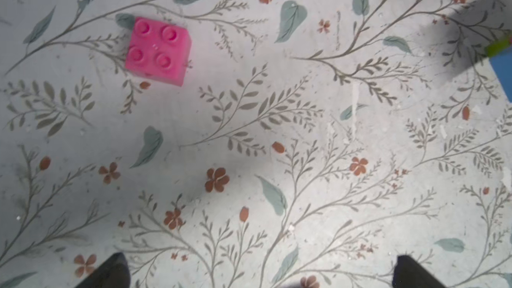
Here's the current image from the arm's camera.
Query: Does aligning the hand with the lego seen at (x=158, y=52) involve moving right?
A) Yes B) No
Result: B
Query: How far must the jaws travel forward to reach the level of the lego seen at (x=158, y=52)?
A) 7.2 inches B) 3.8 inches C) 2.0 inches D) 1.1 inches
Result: B
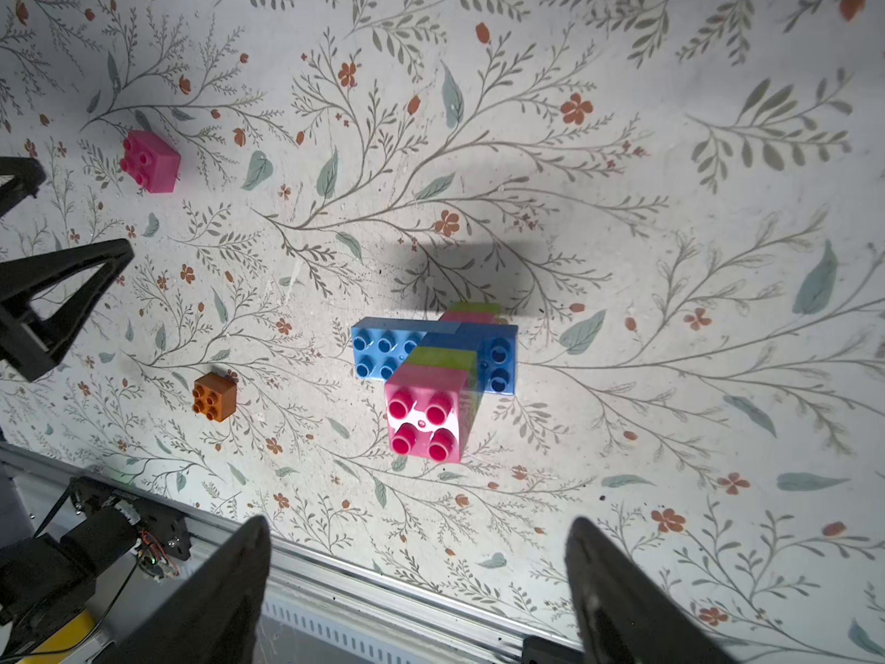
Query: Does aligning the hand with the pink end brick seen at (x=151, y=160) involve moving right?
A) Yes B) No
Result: B
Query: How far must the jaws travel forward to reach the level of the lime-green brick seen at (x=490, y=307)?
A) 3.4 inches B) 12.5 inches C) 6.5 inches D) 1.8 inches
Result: C
